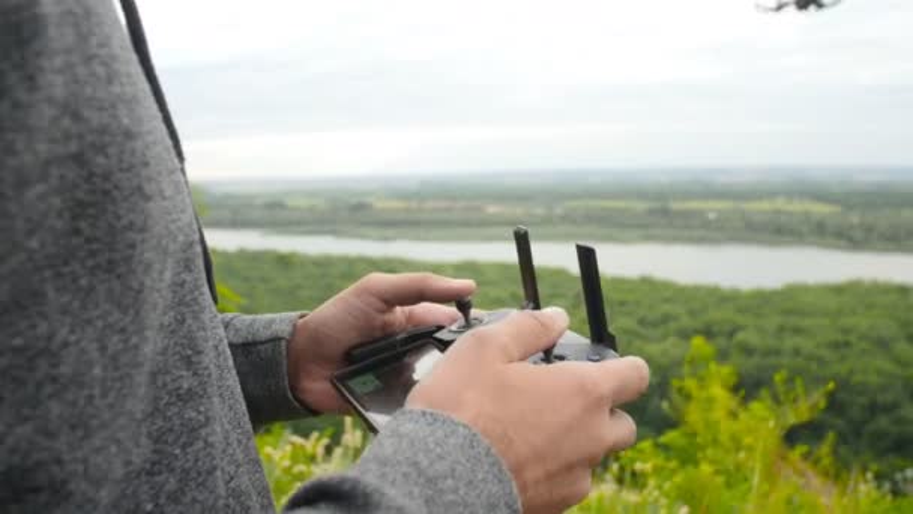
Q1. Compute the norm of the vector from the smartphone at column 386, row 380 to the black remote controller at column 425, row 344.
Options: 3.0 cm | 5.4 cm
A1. 5.4 cm

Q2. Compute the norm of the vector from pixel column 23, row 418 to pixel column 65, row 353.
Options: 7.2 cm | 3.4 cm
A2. 3.4 cm

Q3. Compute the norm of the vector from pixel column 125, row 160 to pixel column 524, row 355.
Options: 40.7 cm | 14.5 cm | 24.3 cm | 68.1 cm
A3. 24.3 cm

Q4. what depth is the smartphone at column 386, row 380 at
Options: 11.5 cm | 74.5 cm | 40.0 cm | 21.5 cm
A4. 74.5 cm

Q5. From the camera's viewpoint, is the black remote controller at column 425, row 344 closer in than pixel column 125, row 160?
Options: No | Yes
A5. No

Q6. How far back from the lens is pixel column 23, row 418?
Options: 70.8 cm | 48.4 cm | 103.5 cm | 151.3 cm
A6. 48.4 cm

